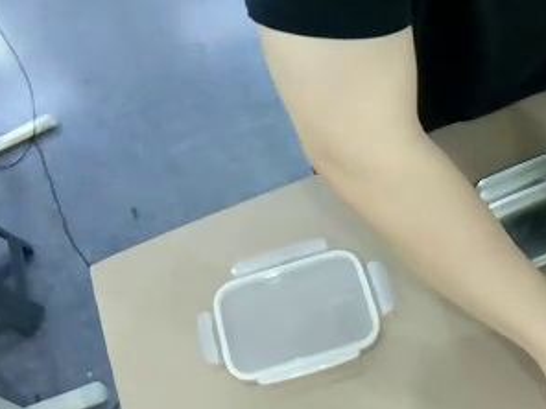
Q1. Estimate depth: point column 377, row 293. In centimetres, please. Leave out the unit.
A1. 78

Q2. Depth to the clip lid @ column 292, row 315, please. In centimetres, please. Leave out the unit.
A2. 79

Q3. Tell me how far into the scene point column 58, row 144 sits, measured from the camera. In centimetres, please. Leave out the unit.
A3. 219

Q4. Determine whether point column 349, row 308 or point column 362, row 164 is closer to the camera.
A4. point column 362, row 164

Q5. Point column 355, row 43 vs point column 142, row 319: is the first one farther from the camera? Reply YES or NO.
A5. NO

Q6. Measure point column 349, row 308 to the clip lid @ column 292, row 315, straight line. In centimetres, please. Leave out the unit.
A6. 7

